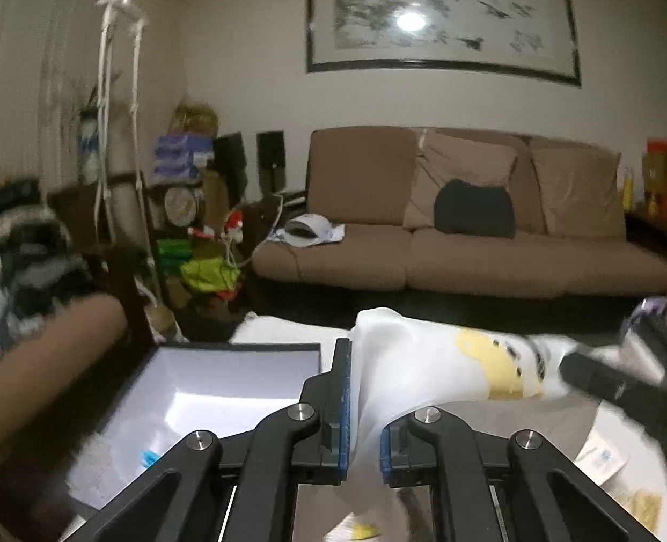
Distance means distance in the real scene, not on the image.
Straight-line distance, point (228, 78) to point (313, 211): 113.5 cm.
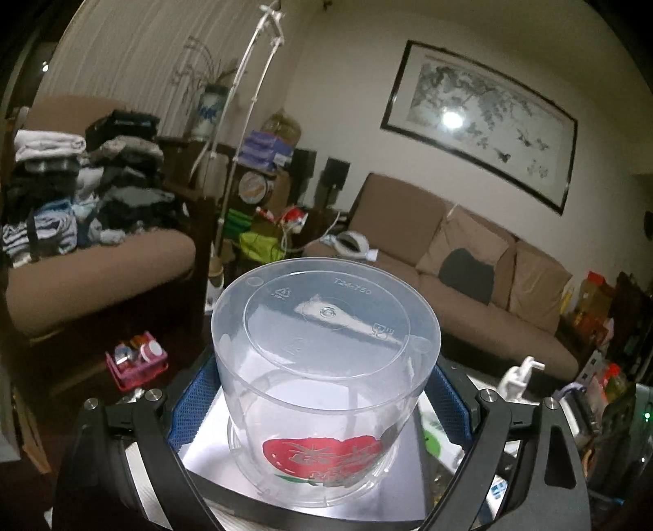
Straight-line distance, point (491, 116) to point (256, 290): 226.5 cm.
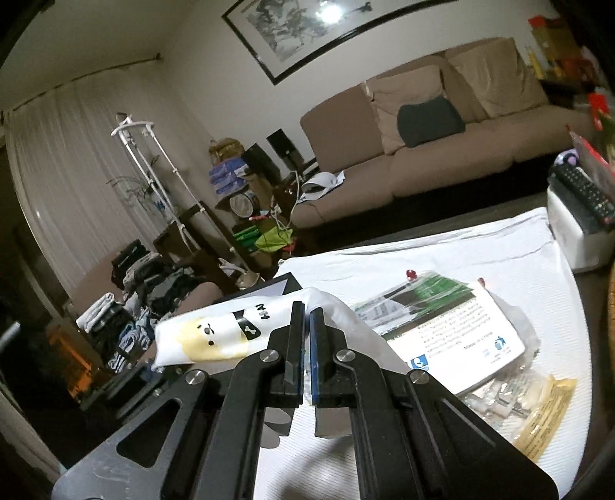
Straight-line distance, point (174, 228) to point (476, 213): 150.7 cm.
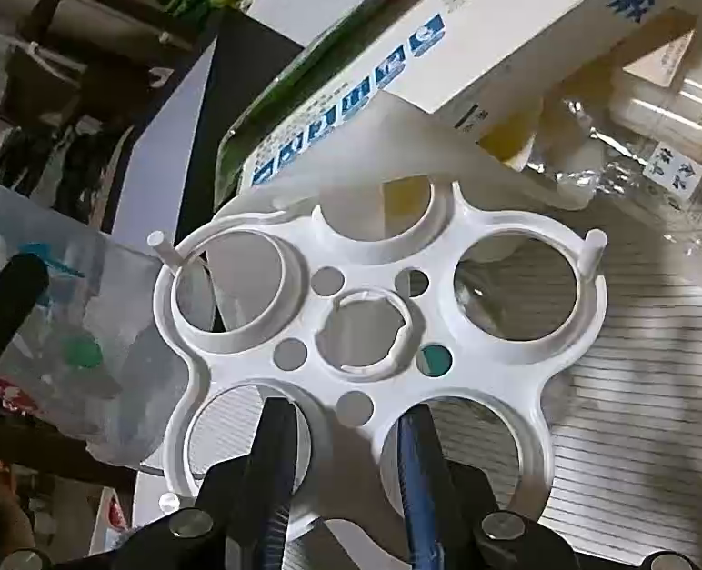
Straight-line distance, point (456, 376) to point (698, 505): 15.0 cm.
